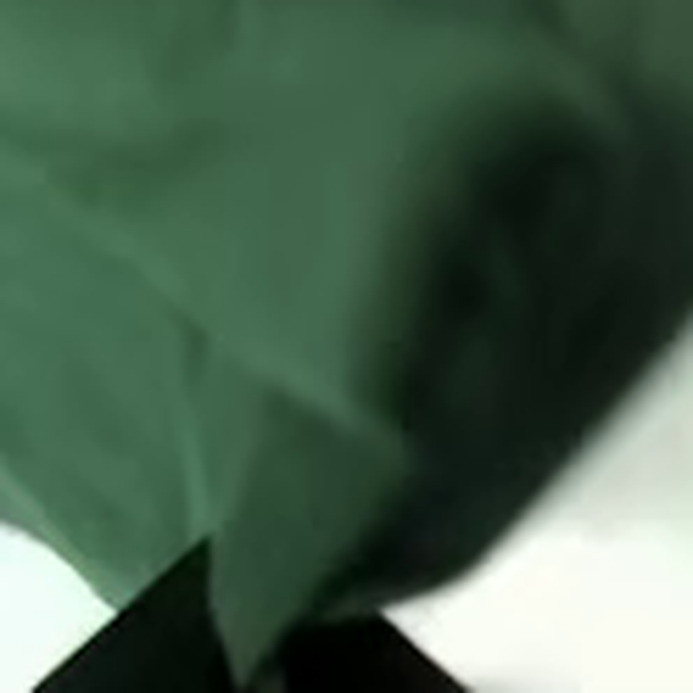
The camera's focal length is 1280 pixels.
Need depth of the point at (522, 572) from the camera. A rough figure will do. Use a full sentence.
In camera coordinates, the point at (522, 572) has a depth of 237 mm.
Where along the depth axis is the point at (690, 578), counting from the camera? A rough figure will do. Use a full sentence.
Seen from the camera, the point at (690, 578) lies at a depth of 214 mm.
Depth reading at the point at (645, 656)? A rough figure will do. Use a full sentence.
Relative to the camera, the point at (645, 656) sits at a depth of 229 mm.
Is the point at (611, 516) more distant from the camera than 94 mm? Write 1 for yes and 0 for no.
1
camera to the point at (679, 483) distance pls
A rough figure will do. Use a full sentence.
The distance between the camera and the point at (679, 483) comes out to 206 mm.
